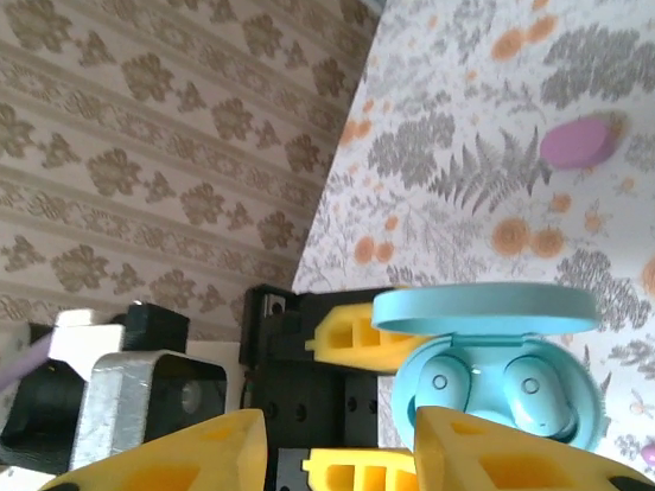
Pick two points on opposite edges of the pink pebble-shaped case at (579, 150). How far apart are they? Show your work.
Physical size: about 4.6 cm
Edge pixels: (574, 120), (583, 169)
Size in pixels = sqrt((583 - 574)^2 + (169 - 120)^2) = 50 px
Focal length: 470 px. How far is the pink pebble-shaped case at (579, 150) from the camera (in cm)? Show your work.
Depth = focal length * physical size / size in pixels = 470 * 4.6 / 50 = 43.2 cm
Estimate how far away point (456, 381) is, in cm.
13.3
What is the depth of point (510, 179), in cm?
48.7
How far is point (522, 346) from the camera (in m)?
0.133
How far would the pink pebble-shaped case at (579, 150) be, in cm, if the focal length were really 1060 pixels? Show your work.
Depth = focal length * physical size / size in pixels = 1060 * 4.6 / 50 = 97.5 cm
